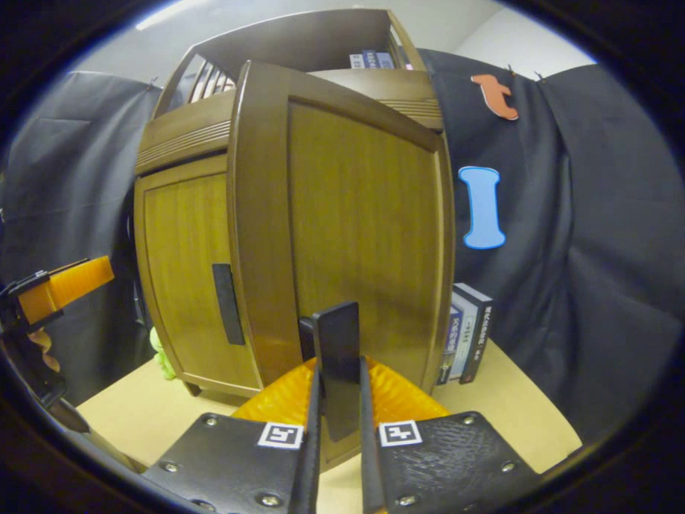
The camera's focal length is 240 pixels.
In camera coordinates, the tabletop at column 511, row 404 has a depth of 13.6in.
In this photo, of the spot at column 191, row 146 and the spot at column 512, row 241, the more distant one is the spot at column 512, row 241.
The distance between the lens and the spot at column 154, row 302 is 10.9in.
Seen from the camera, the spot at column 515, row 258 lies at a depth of 27.5in.
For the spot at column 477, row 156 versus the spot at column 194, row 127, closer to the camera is the spot at column 194, row 127.
